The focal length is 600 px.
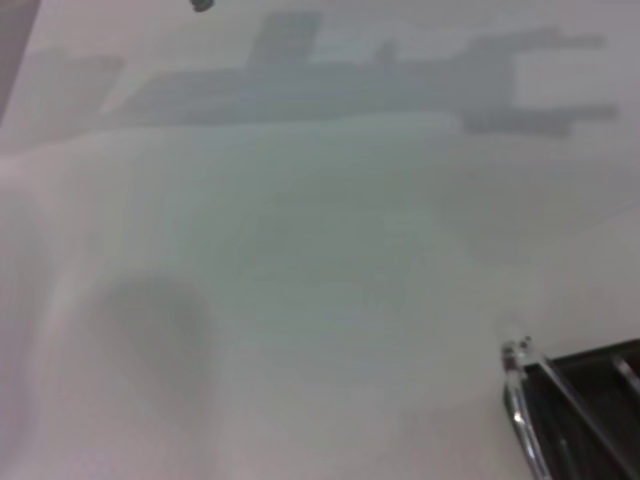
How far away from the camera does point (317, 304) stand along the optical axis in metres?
0.296

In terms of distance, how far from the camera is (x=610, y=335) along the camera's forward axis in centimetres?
26.7

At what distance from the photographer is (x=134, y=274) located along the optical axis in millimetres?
322

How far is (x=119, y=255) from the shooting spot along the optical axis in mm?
332

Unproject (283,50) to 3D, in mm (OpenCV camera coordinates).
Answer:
(-31, -140, 441)

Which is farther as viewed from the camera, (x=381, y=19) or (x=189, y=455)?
(x=381, y=19)

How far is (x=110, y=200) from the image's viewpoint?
36.1cm

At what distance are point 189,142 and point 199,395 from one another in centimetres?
17.9

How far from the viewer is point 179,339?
0.292 m

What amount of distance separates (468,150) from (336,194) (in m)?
0.083

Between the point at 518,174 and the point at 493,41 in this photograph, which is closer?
the point at 518,174

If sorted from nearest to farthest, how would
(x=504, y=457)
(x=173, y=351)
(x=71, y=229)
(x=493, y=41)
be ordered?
1. (x=504, y=457)
2. (x=173, y=351)
3. (x=71, y=229)
4. (x=493, y=41)

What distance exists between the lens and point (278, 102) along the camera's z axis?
404 millimetres

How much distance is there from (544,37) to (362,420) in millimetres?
300

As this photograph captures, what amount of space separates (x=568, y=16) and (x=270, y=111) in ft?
0.718

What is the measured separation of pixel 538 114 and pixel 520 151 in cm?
3.6

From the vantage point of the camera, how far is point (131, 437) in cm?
26.3

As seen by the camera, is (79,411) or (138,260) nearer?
(79,411)

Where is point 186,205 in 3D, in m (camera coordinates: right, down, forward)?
(-0.081, -0.022, 0.351)

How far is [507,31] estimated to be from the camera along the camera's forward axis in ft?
1.393

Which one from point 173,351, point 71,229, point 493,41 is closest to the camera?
point 173,351

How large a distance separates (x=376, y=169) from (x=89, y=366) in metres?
0.185

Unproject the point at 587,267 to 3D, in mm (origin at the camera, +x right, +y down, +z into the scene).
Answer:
(125, 12, 293)
